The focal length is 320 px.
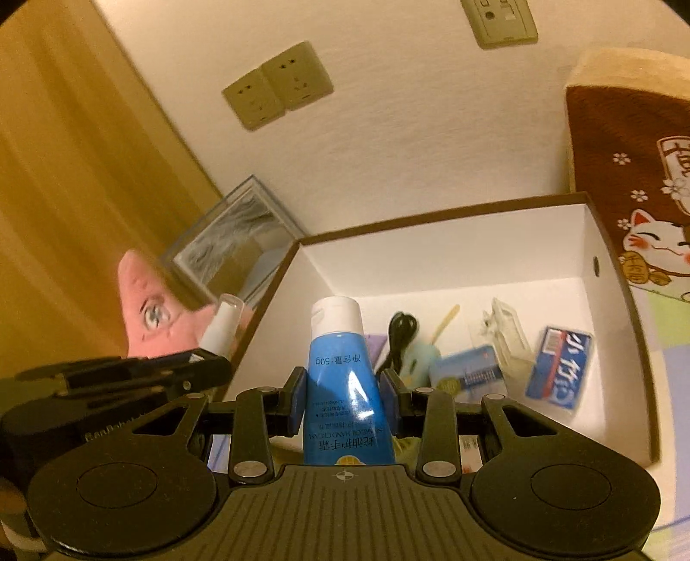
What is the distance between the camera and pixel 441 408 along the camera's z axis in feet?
0.27

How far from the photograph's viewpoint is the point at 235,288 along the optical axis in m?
0.52

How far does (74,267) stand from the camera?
0.33 metres

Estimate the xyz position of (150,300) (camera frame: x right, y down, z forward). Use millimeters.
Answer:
(-261, 2, 378)

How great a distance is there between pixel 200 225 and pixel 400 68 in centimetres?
39.0

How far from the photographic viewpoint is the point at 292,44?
344 mm

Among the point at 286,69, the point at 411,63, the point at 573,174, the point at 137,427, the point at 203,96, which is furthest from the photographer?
the point at 203,96

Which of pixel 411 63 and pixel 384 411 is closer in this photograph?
pixel 384 411

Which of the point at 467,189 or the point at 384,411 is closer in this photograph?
the point at 384,411

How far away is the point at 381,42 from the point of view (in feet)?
1.05

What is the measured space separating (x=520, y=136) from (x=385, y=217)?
10.53 inches

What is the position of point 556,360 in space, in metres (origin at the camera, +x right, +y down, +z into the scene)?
(0.187, 0.055, 0.235)

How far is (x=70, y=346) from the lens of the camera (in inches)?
12.22

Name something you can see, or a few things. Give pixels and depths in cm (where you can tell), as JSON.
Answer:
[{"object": "blue hand cream tube", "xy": [341, 389], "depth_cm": 12.7}, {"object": "black cable", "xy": [399, 335]}, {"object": "blue pack", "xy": [559, 371], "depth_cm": 22.8}]

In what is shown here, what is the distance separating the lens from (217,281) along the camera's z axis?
50.2cm

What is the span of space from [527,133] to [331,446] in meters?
0.46

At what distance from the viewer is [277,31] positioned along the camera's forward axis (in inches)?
13.04

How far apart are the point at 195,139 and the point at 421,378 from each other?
54.8 centimetres
